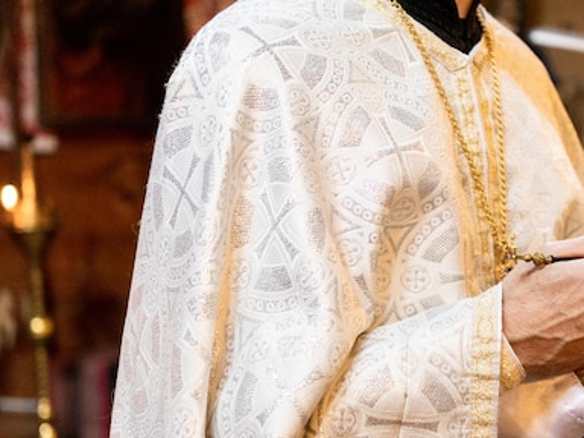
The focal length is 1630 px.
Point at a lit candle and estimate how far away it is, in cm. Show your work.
Position in the image: (26, 192)
Endpoints: (26, 230), (28, 142)
Span in pixels = √((28 - 26)² + (230 - 142)²) = 88 px
Actual span ≈ 14.0 cm
Distance = focal length · actual span / span in pixels = 1630 · 14.0 / 88 = 259.3 cm
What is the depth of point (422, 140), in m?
1.313
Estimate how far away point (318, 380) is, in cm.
124.5
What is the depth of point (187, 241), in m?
1.259
